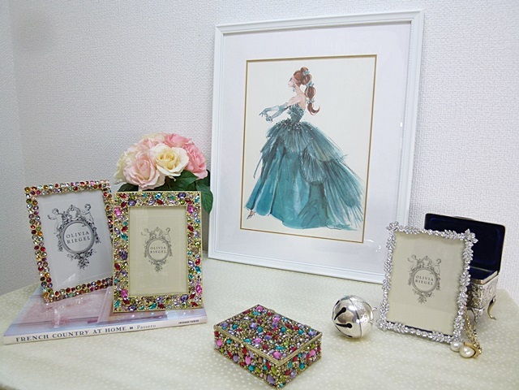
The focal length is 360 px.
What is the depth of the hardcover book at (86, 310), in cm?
66.2
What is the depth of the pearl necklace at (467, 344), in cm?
53.7
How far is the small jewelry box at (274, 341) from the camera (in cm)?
51.2
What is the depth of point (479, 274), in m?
0.596
